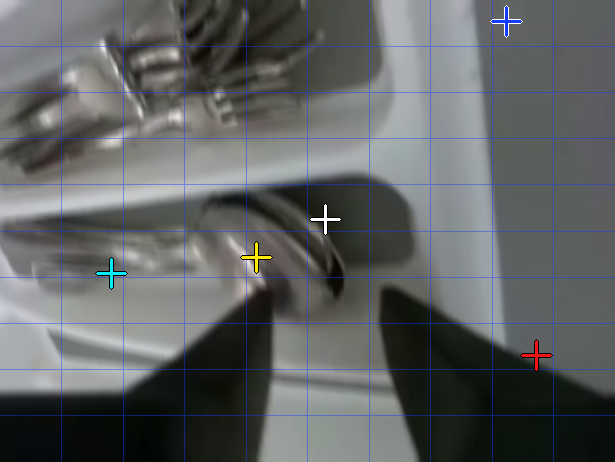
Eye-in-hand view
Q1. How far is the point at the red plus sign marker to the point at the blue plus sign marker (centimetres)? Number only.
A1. 9.9

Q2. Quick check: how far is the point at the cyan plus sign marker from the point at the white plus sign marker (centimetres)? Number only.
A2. 10.5

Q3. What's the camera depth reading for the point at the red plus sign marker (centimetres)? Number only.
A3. 13.5

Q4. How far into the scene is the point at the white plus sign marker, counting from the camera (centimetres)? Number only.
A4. 13.9

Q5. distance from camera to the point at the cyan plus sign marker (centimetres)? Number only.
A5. 18.0

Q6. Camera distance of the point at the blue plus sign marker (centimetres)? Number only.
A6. 10.1

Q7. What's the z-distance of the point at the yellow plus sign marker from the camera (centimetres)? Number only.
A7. 12.0

